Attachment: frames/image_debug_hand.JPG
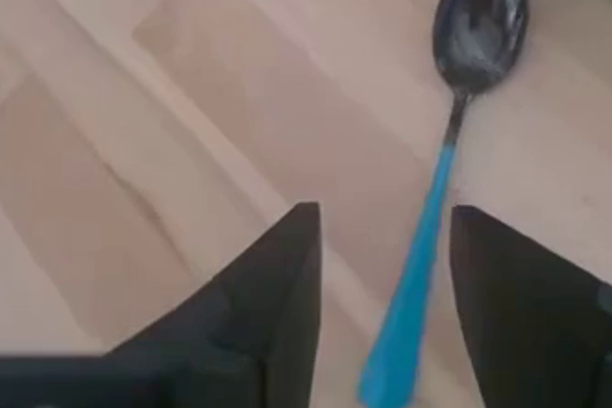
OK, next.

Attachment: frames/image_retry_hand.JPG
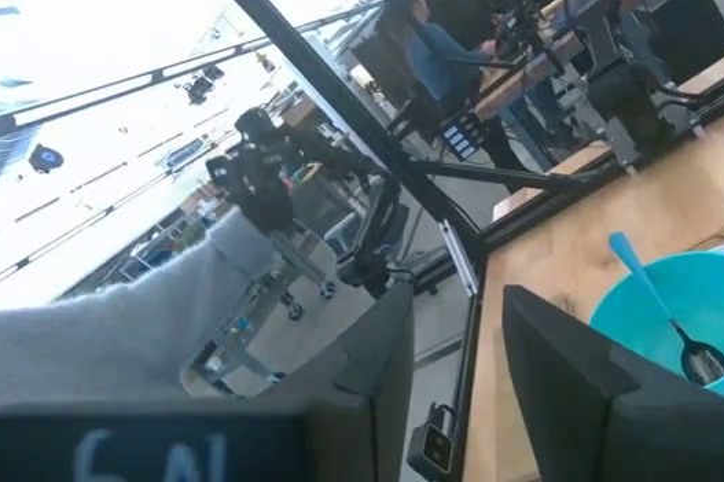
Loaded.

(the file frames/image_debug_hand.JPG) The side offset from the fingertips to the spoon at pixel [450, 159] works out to 32 mm right.
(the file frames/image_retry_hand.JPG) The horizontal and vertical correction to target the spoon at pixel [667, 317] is 228 mm right and 170 mm down.
